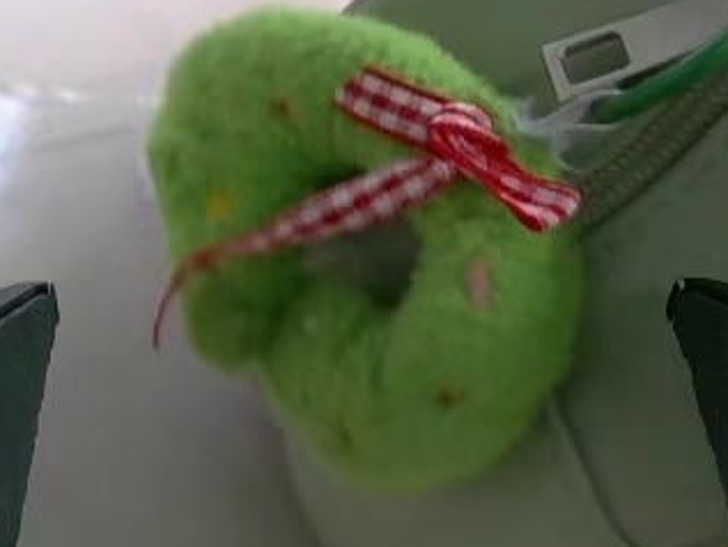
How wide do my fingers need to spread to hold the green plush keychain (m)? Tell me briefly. The green plush keychain: about 0.067 meters.
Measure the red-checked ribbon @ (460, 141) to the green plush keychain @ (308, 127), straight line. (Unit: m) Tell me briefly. I get 0.021 meters.
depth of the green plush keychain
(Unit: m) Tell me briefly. Maybe 0.117 meters.
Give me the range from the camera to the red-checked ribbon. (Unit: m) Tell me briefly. Close to 0.106 meters.
